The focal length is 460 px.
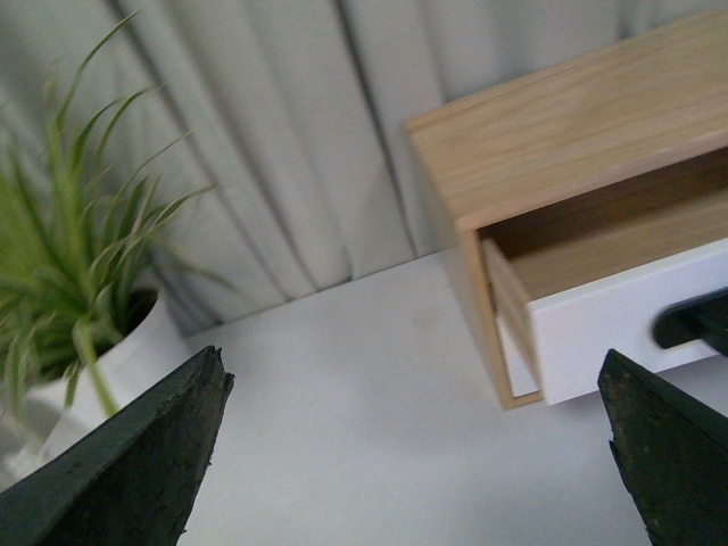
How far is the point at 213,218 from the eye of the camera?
0.569 m

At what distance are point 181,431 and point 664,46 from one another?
549 millimetres

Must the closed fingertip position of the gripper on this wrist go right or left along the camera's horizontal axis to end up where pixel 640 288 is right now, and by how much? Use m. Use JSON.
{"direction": "right", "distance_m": 0.128}

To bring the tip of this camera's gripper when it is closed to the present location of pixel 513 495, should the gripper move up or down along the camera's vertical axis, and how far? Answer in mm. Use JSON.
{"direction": "down", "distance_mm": 148}

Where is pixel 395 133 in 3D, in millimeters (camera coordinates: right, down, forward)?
(37, -171, 532)

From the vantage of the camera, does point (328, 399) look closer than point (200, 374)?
No

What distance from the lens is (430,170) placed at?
384 mm

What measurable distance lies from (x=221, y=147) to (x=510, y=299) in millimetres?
373

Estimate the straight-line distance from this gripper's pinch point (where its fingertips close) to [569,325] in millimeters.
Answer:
163

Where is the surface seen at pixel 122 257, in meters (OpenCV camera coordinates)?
(-0.253, -0.023, 0.474)

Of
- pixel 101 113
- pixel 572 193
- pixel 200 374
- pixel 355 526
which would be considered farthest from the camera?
pixel 101 113

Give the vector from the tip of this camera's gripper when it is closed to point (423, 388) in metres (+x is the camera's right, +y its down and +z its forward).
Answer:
(0.053, 0.091, 0.367)

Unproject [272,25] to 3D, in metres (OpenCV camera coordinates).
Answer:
(-0.092, -0.255, 0.453)

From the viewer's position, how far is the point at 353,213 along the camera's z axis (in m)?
0.588

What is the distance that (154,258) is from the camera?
0.599 meters

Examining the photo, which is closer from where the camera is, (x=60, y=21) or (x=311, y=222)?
(x=60, y=21)

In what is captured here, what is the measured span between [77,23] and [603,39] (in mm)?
540

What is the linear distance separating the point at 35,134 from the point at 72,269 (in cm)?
14.8

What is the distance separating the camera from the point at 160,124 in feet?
1.598

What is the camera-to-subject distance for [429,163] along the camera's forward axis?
1.301 feet

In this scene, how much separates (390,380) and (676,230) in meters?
0.298

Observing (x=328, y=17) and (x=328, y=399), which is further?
(x=328, y=399)

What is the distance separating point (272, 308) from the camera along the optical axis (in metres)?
0.687

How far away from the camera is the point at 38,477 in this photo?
6.2 centimetres

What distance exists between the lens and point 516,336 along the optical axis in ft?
1.000

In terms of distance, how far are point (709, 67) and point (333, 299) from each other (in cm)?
47.8

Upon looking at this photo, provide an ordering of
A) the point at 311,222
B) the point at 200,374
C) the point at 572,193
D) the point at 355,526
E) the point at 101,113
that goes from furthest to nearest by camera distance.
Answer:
the point at 311,222 → the point at 101,113 → the point at 355,526 → the point at 572,193 → the point at 200,374
